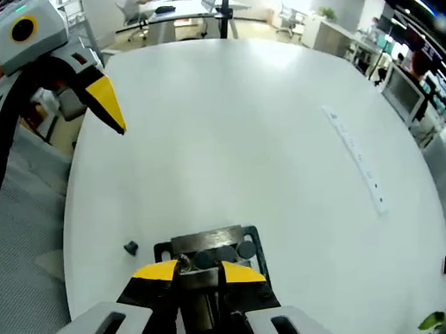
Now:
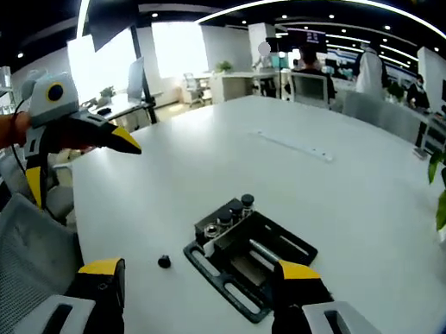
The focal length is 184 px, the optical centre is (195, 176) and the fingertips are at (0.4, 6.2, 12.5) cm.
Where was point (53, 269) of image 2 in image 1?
[39, 206]
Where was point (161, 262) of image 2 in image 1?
[128, 248]
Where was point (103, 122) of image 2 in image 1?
[87, 64]
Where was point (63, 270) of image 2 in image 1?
[46, 210]
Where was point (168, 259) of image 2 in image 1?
[135, 248]
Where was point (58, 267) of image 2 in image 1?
[44, 203]
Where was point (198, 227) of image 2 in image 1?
[174, 244]
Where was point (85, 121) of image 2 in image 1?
[67, 62]
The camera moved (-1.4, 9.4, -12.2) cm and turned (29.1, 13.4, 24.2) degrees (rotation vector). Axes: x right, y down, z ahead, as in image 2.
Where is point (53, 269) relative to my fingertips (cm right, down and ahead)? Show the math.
In image 1: (39, 206)
Lens distortion: too large to triangulate
Depth ~ 20.6 cm
Right of the camera ~ -23.5 cm
Down from the camera ~ 15.4 cm
Offset = (right, down, depth) - fingertips = (-23.5, 15.4, 20.6) - (0.4, 6.2, 12.5) = (-23.9, 9.2, 8.1) cm
Between the fingers? no
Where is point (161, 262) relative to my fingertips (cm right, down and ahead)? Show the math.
In image 1: (128, 248)
Lens distortion: significant, but it mostly cancels in the depth
With the camera's turn undone = (128, 248) rotated by (-29.1, -13.4, -24.2) degrees = (111, 481)
Disparity in y = 481 - 262 = 219 px
Pixels from centre = 481 - 176 = 305 px
Depth = (focal length * move down - pixels from centre * move ahead) / disparity = (184 * 9.4 - 305 * (-12.2)) / 219 = (1729.6 - (-3721)) / 219 = 5450.6 / 219 = 24.9 cm
Right of the camera ~ -5.0 cm
Down from the camera ~ 12.9 cm
Offset = (right, down, depth) - fingertips = (-5.0, 12.9, 24.9) - (0.4, 6.2, 12.5) = (-5.4, 6.7, 12.4) cm
Between the fingers? no
